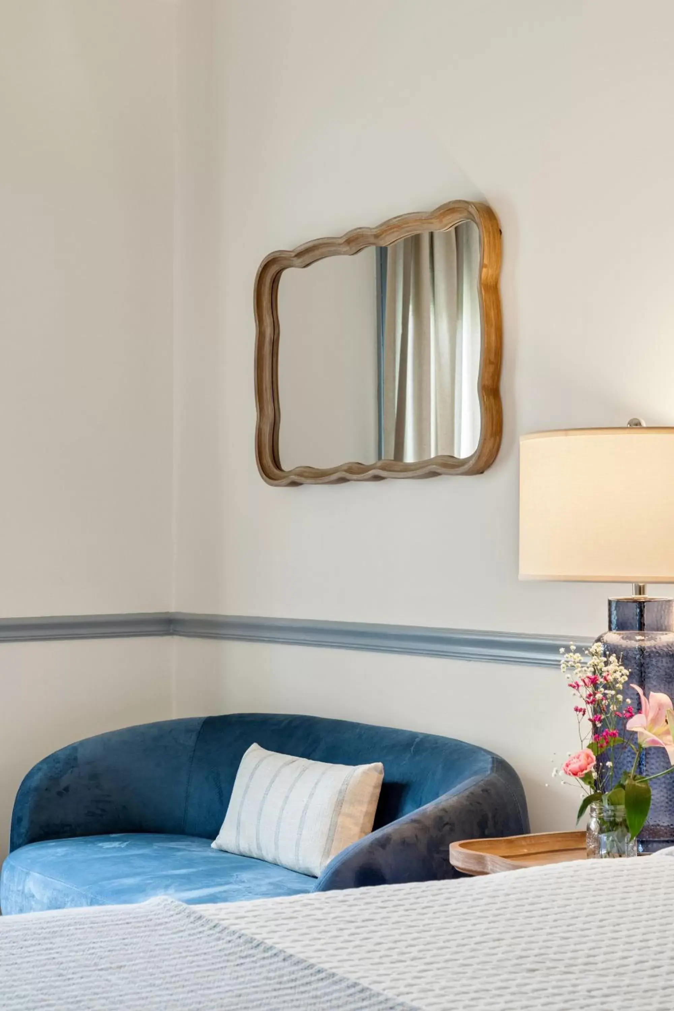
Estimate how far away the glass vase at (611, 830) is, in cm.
202.3
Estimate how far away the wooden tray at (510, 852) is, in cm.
223.0
